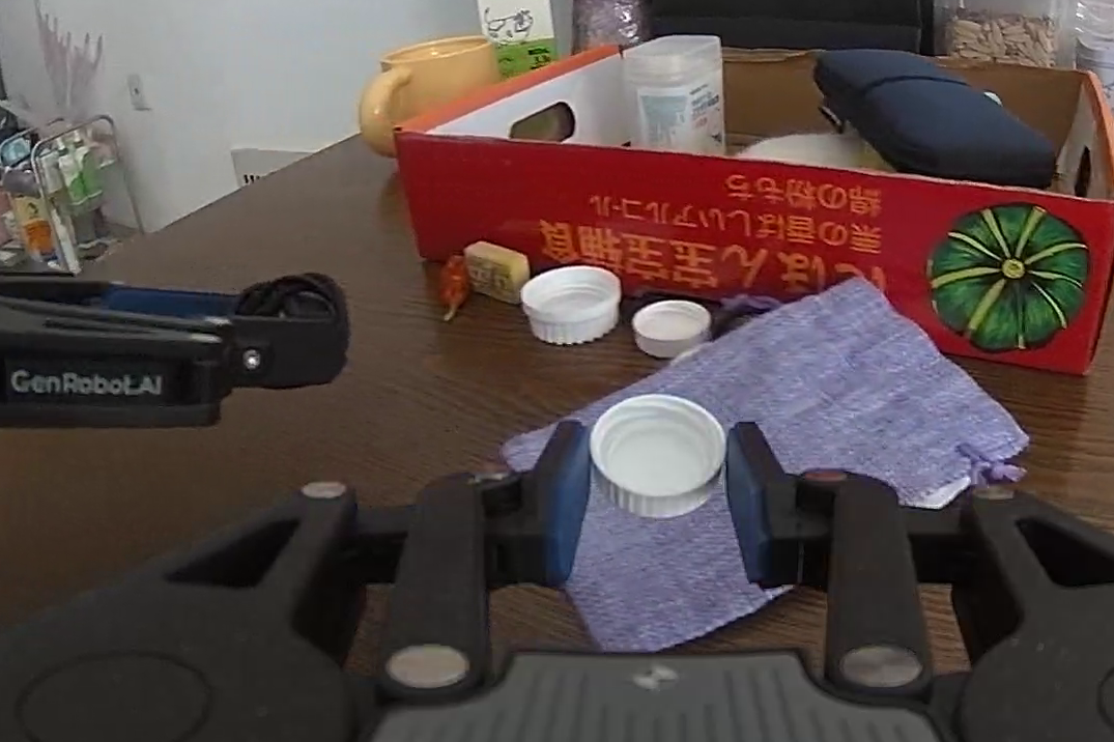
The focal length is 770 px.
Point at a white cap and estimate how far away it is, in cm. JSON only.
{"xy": [658, 448], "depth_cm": 14.8}
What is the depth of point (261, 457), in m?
0.253
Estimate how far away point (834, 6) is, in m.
0.640
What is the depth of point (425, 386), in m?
0.291
